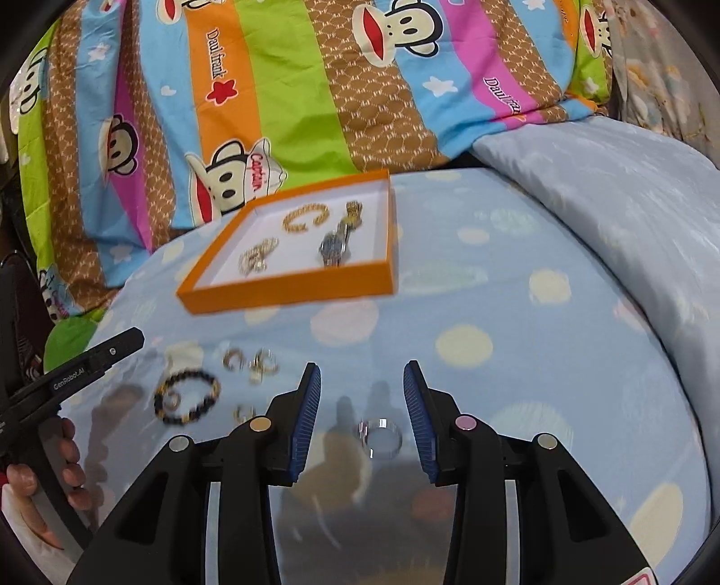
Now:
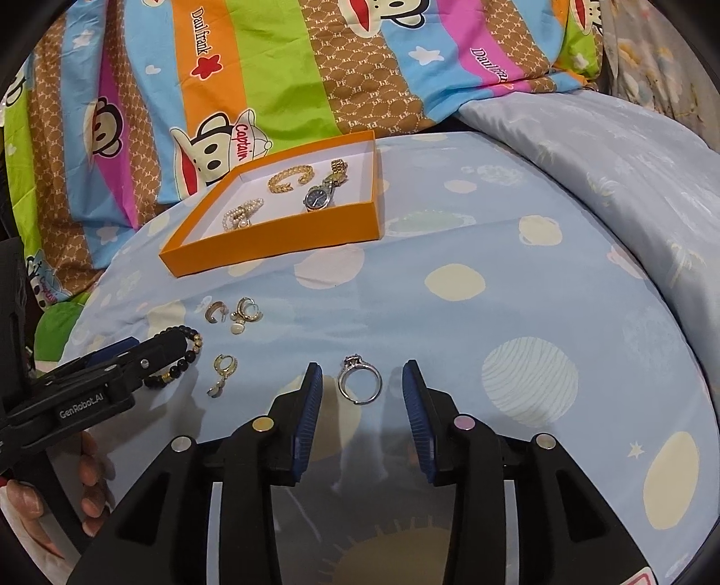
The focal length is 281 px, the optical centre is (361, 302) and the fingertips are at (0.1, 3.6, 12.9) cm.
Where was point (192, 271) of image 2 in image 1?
[208, 311]
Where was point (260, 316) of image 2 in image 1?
[277, 369]
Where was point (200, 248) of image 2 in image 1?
[216, 292]
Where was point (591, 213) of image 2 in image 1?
[600, 263]
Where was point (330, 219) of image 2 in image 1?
[346, 276]
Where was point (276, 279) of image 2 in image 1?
[292, 332]
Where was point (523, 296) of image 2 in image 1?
[528, 360]
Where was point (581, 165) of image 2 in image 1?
[592, 213]
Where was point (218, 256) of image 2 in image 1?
[234, 300]
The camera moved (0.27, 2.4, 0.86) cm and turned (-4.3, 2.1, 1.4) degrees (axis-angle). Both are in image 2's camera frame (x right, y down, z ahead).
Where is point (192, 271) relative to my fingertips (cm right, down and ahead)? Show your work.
In image 1: (208, 311)
Lens distortion: too large to triangulate
Depth ≈ 22.7 cm
Right of the camera ≈ -15.9 cm
Down from the camera ≈ -2.9 cm
From the fingertips = (right, down, depth) - fingertips = (-15.9, -2.9, 22.7) - (0.1, 3.6, 12.9) = (-16.0, -6.5, 9.8) cm
Between the fingers? no
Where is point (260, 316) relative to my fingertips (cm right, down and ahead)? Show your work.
In image 1: (277, 369)
Lens distortion: too large to triangulate
Depth ≈ 17.2 cm
Right of the camera ≈ -6.5 cm
Down from the camera ≈ 0.9 cm
From the fingertips = (right, down, depth) - fingertips = (-6.5, 0.9, 17.2) - (0.1, 3.6, 12.9) = (-6.6, -2.7, 4.3) cm
Between the fingers? no
